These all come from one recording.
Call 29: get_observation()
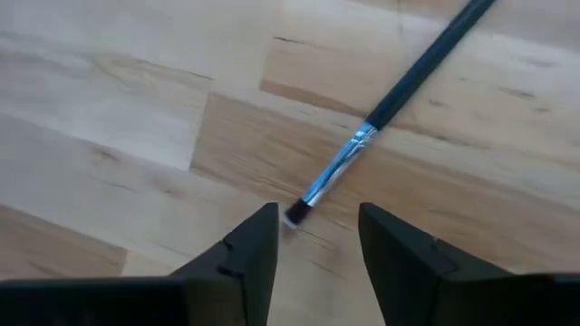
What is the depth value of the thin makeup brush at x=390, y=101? Roughly 0.12 metres
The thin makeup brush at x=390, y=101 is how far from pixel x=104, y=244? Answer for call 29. Roughly 0.15 metres
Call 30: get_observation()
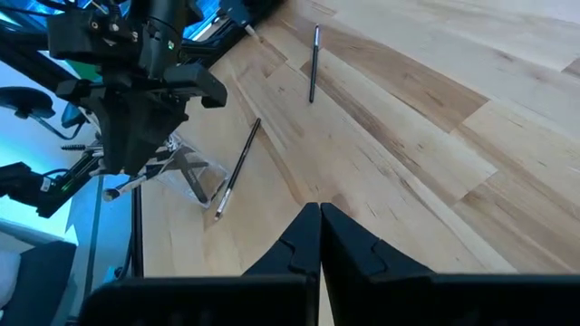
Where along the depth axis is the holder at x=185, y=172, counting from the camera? Roughly 0.35 metres
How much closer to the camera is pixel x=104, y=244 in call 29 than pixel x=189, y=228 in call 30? 0.22 metres
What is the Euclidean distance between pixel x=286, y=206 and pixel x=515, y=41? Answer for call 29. Roughly 0.11 metres
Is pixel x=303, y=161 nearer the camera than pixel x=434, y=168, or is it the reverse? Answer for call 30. Pixel x=434, y=168
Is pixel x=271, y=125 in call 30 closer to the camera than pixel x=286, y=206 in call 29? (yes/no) No
